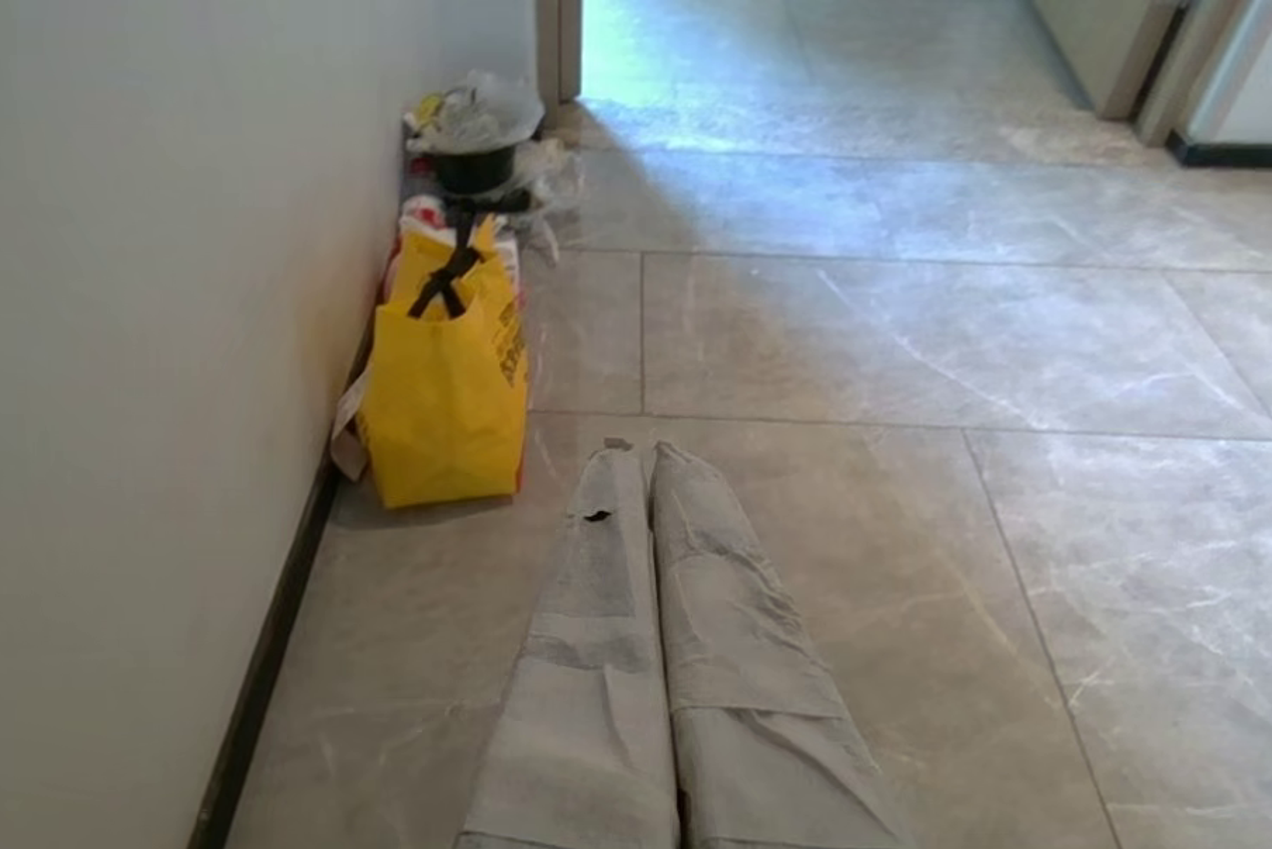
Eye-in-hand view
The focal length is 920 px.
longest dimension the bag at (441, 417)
Approximately 31.0 cm.

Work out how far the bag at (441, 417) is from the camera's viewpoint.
It's 96.1 cm away.

